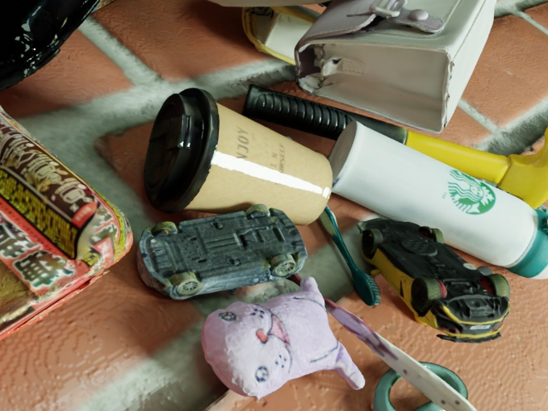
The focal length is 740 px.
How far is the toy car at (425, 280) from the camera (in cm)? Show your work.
Opposite edges: (358, 225), (501, 327)
Physical size across the view: about 13.5 cm
Size in pixels = sqrt((501 - 358)^2 + (327 - 225)^2) = 176 px
Depth = focal length * physical size / size in pixels = 740 * 13.5 / 176 = 56.8 cm
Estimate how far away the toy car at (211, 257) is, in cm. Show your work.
Opposite edges: (138, 268), (301, 237)
Physical size across the view: about 11.5 cm
Size in pixels = sqrt((301 - 138)^2 + (268 - 237)^2) = 166 px
Depth = focal length * physical size / size in pixels = 740 * 11.5 / 166 = 51.3 cm
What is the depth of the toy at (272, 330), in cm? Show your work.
Opposite edges: (205, 359), (328, 316)
Physical size across the view: about 8.2 cm
Size in pixels = sqrt((328 - 205)^2 + (359 - 316)^2) = 130 px
Depth = focal length * physical size / size in pixels = 740 * 8.2 / 130 = 46.7 cm
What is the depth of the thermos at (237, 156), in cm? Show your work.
Opposite edges: (145, 154), (332, 172)
Physical size across the view: about 14.1 cm
Size in pixels = sqrt((332 - 145)^2 + (172 - 154)^2) = 188 px
Depth = focal length * physical size / size in pixels = 740 * 14.1 / 188 = 55.5 cm
